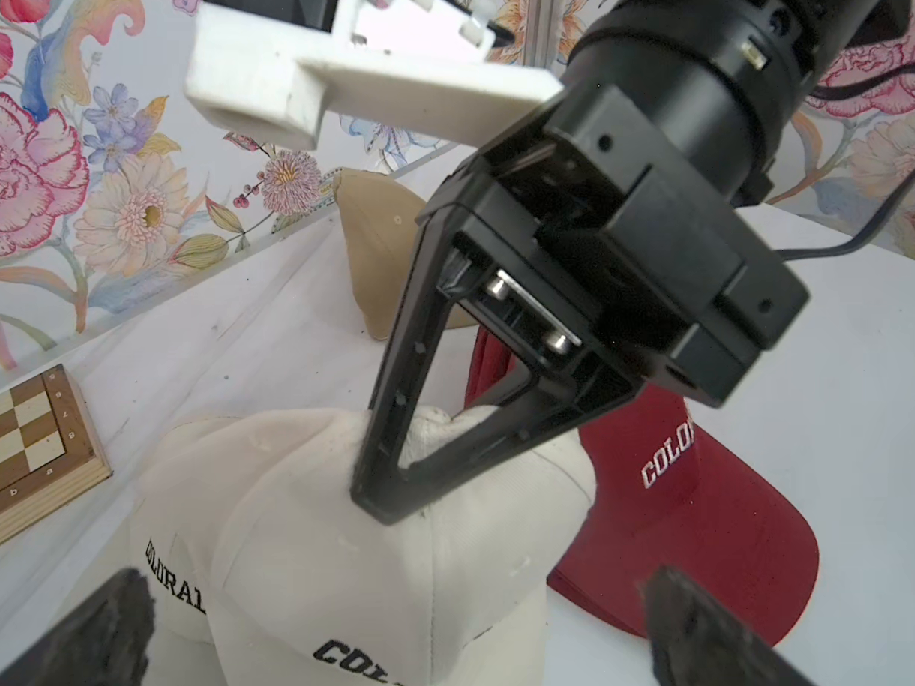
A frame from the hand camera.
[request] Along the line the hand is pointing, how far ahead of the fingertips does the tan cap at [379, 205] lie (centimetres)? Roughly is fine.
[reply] It's 41 centimetres.
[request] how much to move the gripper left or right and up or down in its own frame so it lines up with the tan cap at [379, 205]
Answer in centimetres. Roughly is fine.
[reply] The alignment correction needed for the tan cap at [379, 205] in the gripper's own frame is 2 centimetres to the left and 4 centimetres down.
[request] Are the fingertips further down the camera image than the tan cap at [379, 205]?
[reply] Yes.
